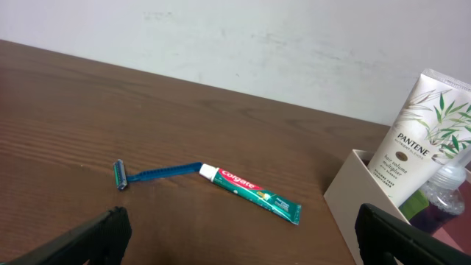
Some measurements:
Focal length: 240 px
Input: Hit the tube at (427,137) sideways toward the farthest side edge of the frame. Which way is that, left or right?
Output: left
Input: To put the tube dead centre, is aiming the camera a bit more to the right the correct fix?
Output: yes
Input: Rotating the picture 90 degrees counterclockwise, which would sit farther right, the bottle at (434,205) or the tube?
Output: the bottle
